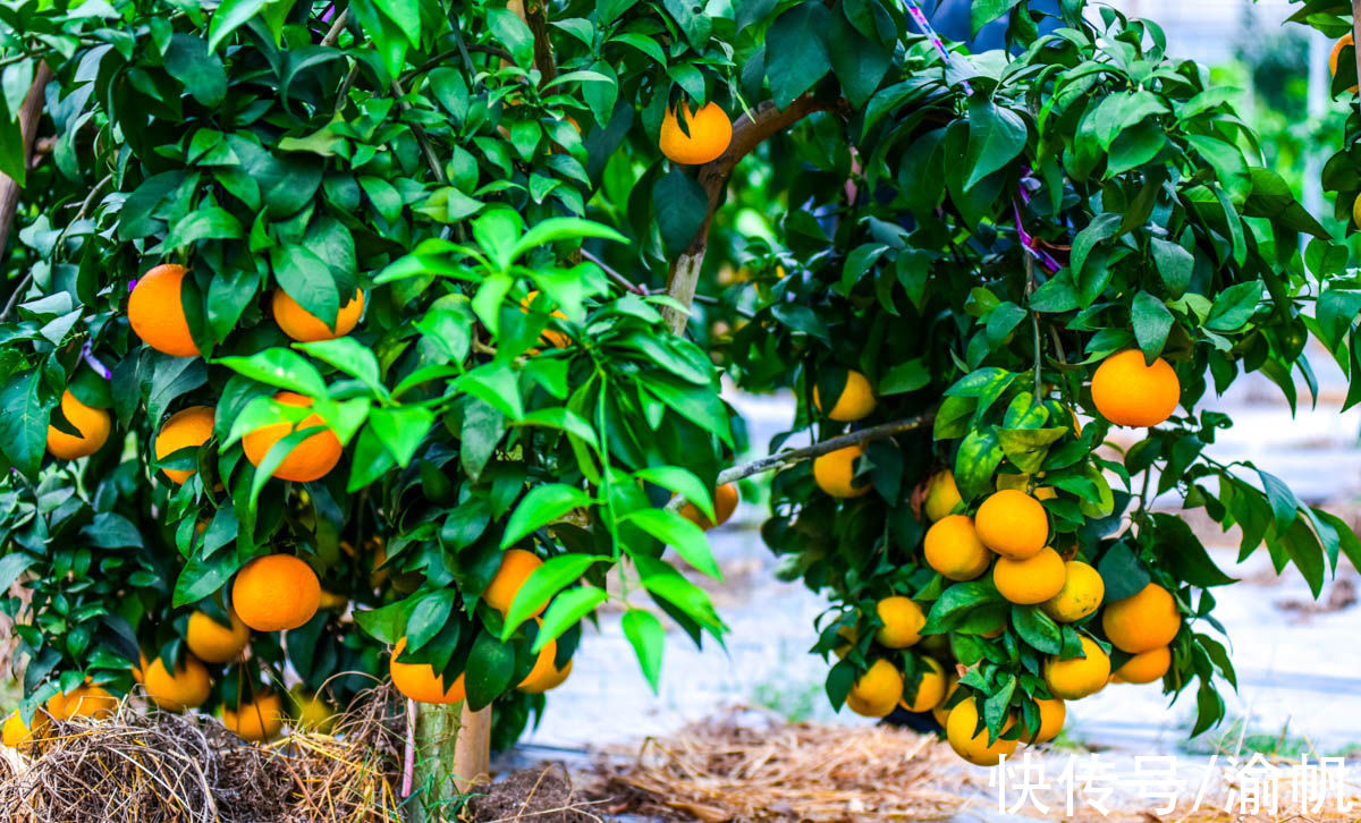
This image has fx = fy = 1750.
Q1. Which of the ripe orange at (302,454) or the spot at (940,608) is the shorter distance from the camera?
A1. the ripe orange at (302,454)

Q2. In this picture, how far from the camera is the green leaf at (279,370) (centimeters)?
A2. 119.2 cm

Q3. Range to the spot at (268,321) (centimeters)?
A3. 145.5 cm

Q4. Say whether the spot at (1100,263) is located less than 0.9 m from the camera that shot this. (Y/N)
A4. N

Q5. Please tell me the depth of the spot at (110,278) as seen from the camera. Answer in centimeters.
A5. 155.4 cm

